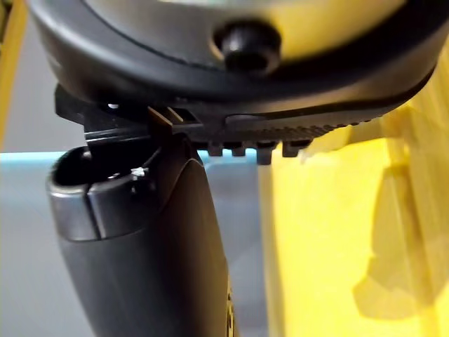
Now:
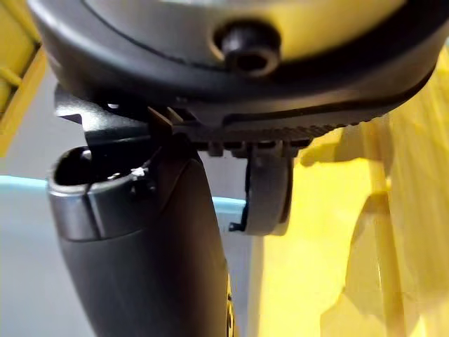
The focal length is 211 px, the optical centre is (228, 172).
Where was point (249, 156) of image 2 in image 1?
on the gripper
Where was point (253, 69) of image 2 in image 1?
on the gripper
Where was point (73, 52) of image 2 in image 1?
on the gripper
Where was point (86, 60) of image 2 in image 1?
on the gripper
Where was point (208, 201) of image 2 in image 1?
on the gripper
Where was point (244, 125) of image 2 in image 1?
on the gripper
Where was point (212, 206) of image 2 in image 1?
on the gripper
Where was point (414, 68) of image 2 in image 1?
on the gripper
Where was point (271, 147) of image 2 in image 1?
on the gripper
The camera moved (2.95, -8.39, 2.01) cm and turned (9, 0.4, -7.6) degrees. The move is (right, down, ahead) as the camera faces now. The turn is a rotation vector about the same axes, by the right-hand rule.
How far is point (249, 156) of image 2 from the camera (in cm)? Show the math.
Match in image 1: it moves with the camera, so can't triangulate
Depth ≈ 9.1 cm
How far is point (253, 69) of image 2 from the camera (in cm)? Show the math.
Match in image 1: it moves with the camera, so can't triangulate
Depth ≈ 4.8 cm
